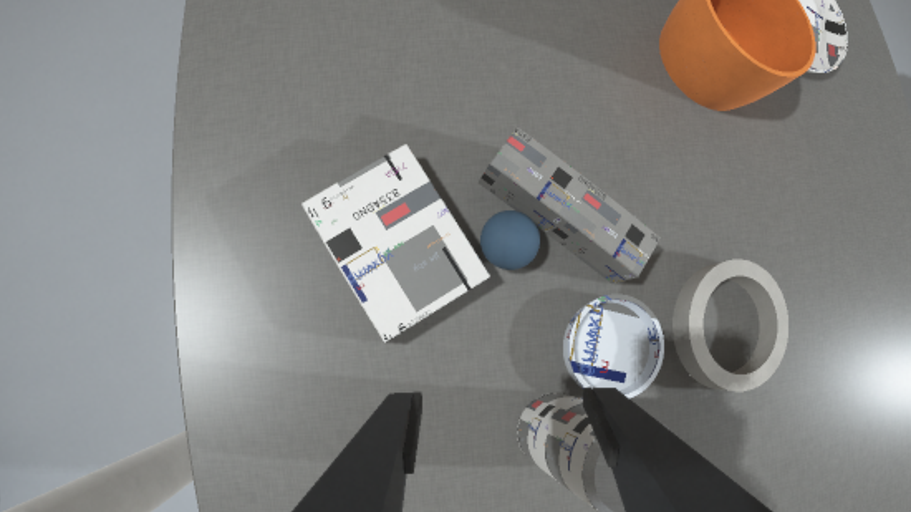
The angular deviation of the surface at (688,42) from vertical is 3°.
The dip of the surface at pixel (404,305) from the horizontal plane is 0°.
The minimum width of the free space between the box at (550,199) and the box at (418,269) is 4 cm.
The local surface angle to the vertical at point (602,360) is 90°.
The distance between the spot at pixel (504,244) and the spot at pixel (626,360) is 13 cm.
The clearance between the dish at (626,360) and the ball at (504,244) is 5 cm.
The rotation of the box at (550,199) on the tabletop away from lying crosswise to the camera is 35°.
